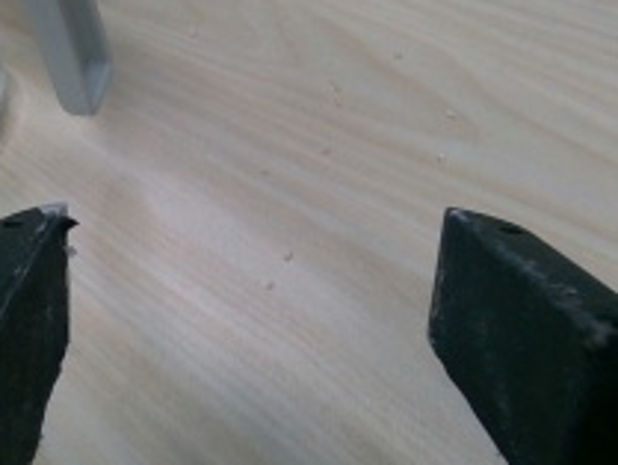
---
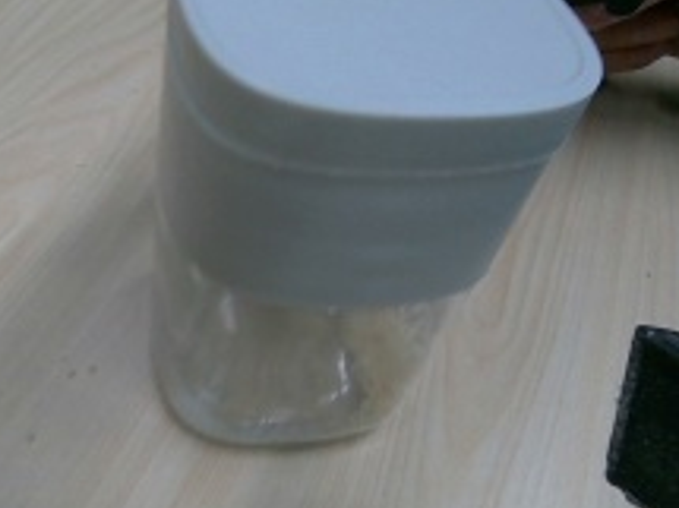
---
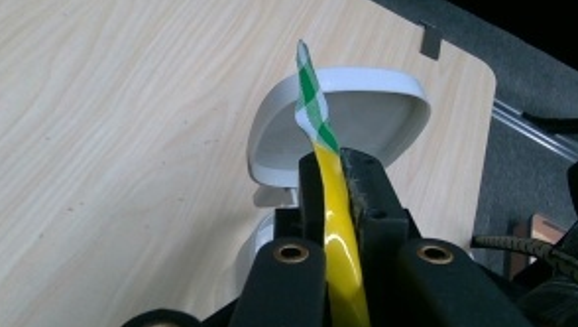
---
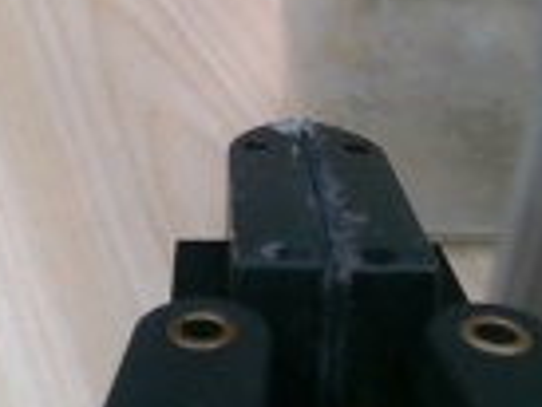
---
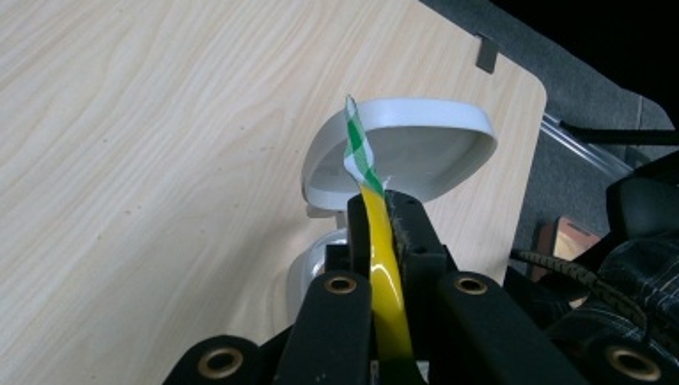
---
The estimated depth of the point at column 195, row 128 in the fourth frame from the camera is 18 cm.
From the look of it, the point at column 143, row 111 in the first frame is 18 cm from the camera.
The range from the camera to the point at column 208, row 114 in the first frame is 18 cm.
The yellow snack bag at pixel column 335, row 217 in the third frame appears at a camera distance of 9 cm.
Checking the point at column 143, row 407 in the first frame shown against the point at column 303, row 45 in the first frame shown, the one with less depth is the point at column 143, row 407 in the first frame shown.
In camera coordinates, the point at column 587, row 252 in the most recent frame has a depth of 49 cm.
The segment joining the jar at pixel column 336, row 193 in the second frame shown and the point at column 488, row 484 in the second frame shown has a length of 12 cm.
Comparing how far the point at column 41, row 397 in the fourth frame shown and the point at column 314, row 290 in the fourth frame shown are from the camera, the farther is the point at column 41, row 397 in the fourth frame shown.
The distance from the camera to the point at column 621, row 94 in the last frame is 154 cm.
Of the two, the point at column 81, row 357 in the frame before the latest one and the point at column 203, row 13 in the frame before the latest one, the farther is the point at column 203, row 13 in the frame before the latest one.
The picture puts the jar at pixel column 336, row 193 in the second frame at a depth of 12 cm.
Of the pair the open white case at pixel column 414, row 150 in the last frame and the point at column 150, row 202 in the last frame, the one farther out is the point at column 150, row 202 in the last frame.
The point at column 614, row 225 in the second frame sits 29 cm from the camera.
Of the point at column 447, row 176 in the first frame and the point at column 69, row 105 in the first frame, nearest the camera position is the point at column 69, row 105 in the first frame.
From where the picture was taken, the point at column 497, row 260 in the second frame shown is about 26 cm away.
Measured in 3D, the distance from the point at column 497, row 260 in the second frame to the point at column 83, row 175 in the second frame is 15 cm.
